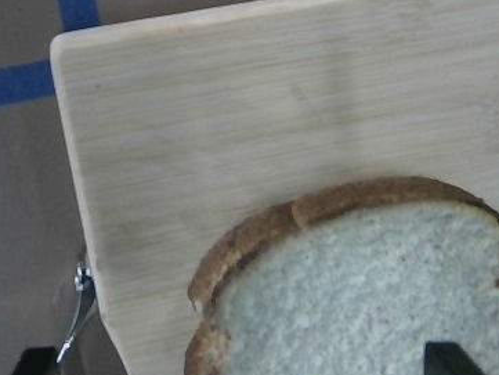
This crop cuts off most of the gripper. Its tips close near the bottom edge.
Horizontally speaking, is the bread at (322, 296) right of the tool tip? yes
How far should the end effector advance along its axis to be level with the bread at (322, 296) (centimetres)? ~1.7 centimetres
